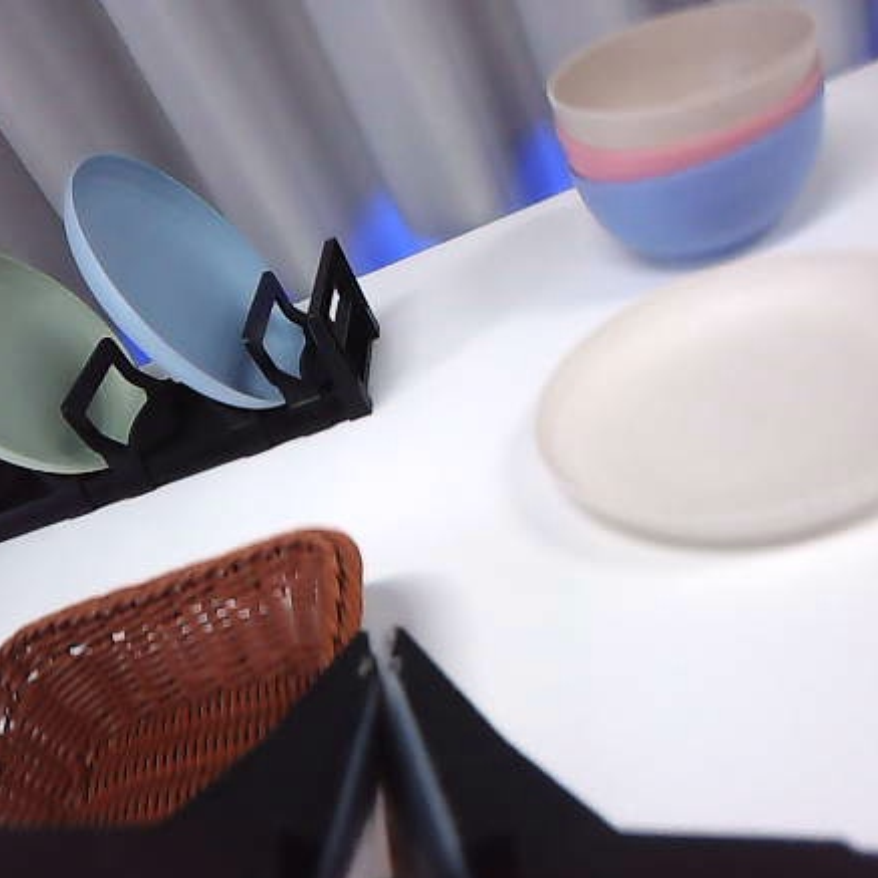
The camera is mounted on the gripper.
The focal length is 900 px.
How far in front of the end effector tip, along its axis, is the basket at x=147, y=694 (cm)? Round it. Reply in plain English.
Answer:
26 centimeters.
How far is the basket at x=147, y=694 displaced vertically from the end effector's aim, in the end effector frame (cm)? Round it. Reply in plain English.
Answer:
Approximately 18 centimeters down.
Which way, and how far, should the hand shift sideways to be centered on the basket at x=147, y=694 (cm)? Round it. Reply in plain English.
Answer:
It's 11 centimeters to the left.
